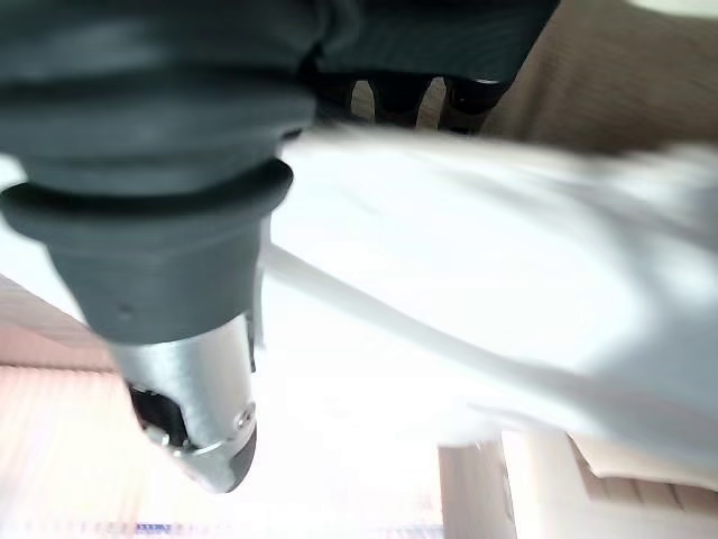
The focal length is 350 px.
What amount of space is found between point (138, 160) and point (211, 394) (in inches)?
2.24

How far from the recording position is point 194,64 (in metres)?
0.05

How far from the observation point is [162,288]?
0.216 ft

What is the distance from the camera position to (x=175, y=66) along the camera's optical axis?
0.05 meters

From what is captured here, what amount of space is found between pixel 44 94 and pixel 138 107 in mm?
12

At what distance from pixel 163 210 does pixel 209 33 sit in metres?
0.03

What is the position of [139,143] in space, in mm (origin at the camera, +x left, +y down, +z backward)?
(28, -20, -50)

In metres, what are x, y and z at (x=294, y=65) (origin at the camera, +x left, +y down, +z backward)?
(0.008, -0.035, -0.057)

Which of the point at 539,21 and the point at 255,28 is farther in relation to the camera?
the point at 539,21

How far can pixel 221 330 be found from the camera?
0.257 feet

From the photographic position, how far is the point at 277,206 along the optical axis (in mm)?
68

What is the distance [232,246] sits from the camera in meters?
0.07

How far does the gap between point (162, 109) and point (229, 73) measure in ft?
0.04

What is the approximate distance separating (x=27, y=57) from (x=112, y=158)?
0.047 ft

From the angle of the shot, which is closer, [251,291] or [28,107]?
[28,107]

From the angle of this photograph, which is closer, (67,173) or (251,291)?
(67,173)

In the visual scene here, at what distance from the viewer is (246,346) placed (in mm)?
89

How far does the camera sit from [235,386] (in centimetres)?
9.1

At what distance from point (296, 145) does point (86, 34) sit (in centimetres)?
5.6

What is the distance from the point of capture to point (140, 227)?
5.6cm

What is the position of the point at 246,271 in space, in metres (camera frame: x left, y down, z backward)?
(0.020, -0.003, -0.075)
